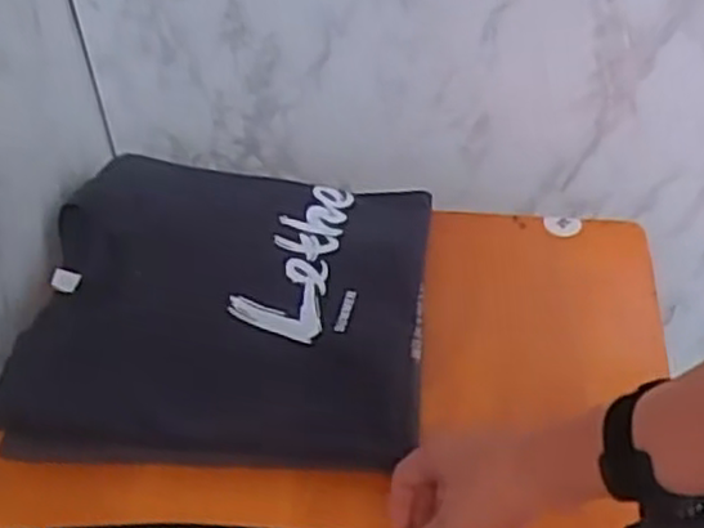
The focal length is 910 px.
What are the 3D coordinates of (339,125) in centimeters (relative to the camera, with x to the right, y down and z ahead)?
(-1.3, -14.5, 95.7)

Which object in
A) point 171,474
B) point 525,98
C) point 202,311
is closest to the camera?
point 171,474

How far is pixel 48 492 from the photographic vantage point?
732 mm

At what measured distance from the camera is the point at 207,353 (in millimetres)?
791

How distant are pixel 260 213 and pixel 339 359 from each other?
0.608 feet

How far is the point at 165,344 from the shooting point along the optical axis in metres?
0.793

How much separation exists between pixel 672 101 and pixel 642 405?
1.581 ft

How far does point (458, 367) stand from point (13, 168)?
428mm

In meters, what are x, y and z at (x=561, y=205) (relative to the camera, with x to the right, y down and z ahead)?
(0.236, -0.066, 1.014)

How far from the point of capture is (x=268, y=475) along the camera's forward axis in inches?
29.38

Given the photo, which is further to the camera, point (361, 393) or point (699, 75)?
point (699, 75)

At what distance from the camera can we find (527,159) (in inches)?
38.41

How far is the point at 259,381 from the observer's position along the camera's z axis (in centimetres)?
76.7

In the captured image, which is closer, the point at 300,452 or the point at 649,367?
the point at 300,452

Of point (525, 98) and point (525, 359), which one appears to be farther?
point (525, 98)

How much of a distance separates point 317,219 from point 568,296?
25.7 centimetres

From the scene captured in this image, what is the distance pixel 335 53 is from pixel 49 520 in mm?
495

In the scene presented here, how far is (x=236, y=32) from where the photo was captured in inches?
34.94

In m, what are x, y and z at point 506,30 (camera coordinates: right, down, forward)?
(0.148, -0.223, 0.865)

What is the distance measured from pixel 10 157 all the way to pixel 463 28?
42.6cm

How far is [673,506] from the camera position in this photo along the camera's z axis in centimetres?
52.5

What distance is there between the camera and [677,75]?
89.3cm

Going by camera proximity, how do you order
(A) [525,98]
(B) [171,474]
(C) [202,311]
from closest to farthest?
(B) [171,474]
(C) [202,311]
(A) [525,98]
